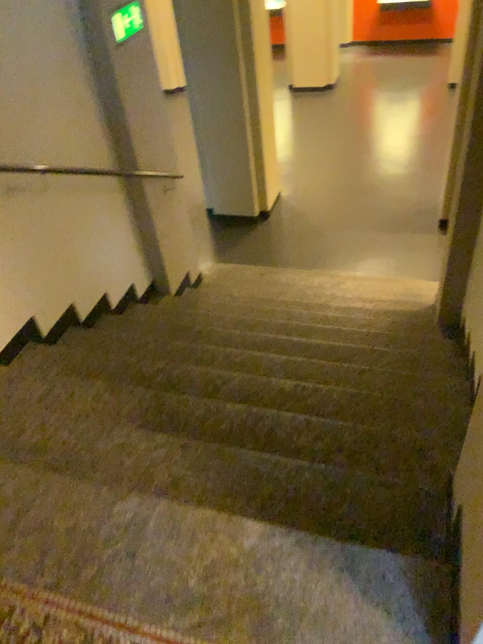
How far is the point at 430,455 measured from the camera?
5.88 ft

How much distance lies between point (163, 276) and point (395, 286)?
78.0 inches

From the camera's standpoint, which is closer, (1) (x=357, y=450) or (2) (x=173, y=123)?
(1) (x=357, y=450)

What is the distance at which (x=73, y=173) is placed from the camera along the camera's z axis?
299 centimetres

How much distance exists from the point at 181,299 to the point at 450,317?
6.27ft

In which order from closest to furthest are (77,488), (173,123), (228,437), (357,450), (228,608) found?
1. (228,608)
2. (77,488)
3. (357,450)
4. (228,437)
5. (173,123)

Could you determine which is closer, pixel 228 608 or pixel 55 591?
pixel 228 608

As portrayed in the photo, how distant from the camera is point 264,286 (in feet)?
14.5

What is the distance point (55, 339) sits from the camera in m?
2.95

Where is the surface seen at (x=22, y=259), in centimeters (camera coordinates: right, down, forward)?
(-110, -28, 267)

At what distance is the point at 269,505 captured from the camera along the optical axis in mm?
1562

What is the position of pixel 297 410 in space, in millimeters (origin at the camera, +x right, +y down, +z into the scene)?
(234, 393, 2199)

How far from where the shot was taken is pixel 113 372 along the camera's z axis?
2.54m

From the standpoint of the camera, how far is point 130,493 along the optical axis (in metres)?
1.61

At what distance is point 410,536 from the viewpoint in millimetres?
1438

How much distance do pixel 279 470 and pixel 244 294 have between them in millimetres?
2581

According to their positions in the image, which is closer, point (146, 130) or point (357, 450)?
point (357, 450)

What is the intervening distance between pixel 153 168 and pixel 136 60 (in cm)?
70

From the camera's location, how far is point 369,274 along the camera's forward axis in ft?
16.4

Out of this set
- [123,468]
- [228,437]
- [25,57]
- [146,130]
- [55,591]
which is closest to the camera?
[55,591]

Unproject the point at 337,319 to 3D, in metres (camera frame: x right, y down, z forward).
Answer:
(0.65, 0.03, 3.57)

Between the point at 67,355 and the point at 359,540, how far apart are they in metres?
1.82

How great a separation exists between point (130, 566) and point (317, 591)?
461 mm
